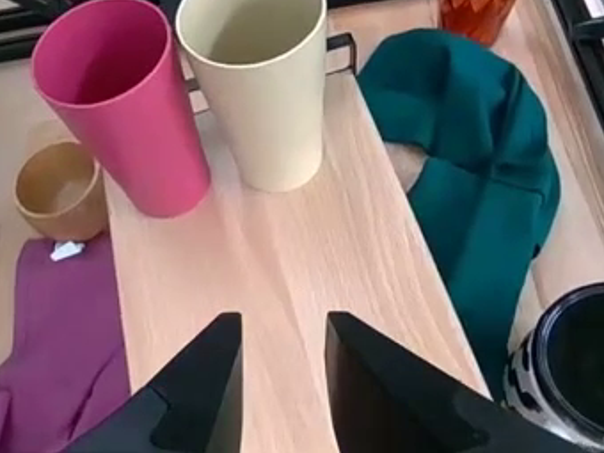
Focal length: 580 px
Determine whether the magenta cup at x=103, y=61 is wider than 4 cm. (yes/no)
yes
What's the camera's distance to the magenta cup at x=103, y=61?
Somewhere near 0.340 m.
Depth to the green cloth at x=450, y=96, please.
Depth: 0.525 m.
